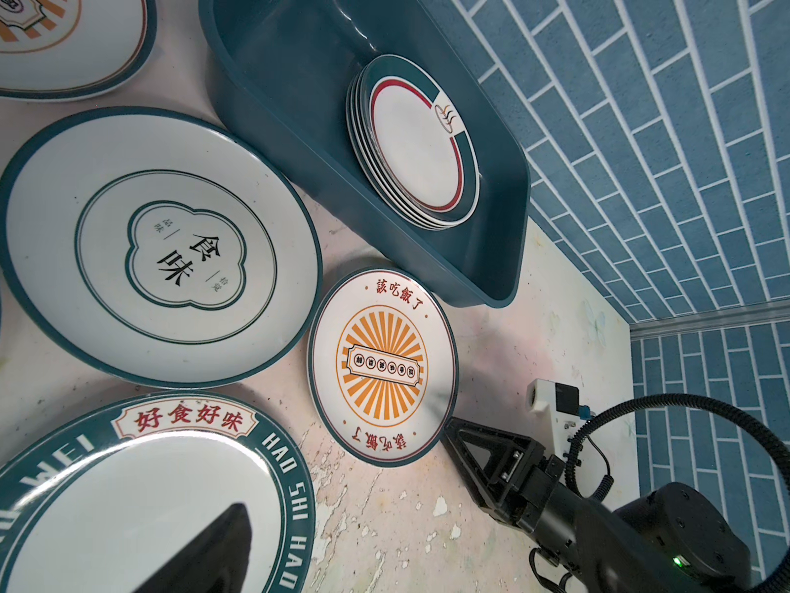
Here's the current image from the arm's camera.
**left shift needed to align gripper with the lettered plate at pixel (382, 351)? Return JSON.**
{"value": true}

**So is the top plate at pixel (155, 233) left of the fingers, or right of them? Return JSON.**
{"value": "left"}

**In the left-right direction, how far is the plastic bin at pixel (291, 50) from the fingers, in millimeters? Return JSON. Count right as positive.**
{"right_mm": -111}

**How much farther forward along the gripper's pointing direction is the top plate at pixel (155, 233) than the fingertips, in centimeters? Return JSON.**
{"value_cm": 17.1}

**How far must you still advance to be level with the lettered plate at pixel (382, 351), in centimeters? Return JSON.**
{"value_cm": 22.9}

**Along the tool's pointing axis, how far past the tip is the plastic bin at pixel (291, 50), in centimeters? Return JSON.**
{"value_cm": 33.6}

